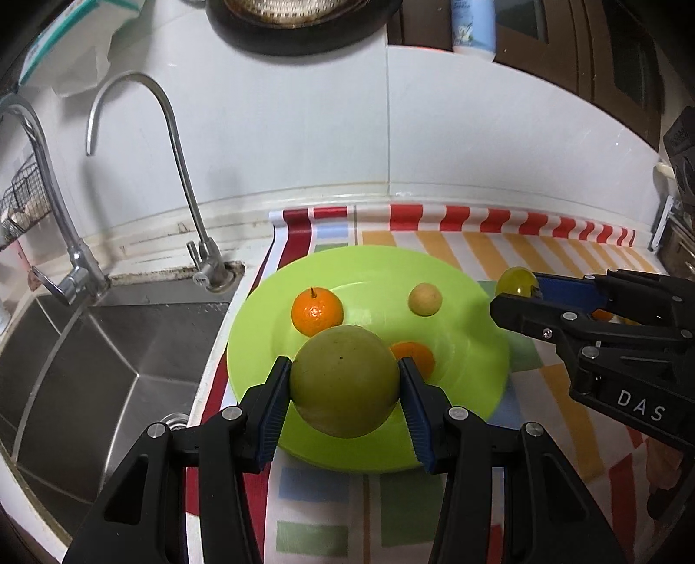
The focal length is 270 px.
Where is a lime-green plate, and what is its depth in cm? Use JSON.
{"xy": [372, 280], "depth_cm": 26.0}
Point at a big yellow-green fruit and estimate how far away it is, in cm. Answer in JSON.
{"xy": [343, 376], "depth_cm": 9.1}
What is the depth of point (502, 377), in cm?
15.5
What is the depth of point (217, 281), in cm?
30.3
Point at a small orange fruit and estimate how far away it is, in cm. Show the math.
Location: (317, 308)
Edge pixels: (292, 320), (339, 300)
Apparent span = sqrt((339 - 292)^2 + (320 - 300)^2) = 51 px
Actual span ≈ 3.9 cm
Depth = focal length * actual span / apparent span = 270 * 3.9 / 51 = 20.6 cm
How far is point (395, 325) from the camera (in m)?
0.218
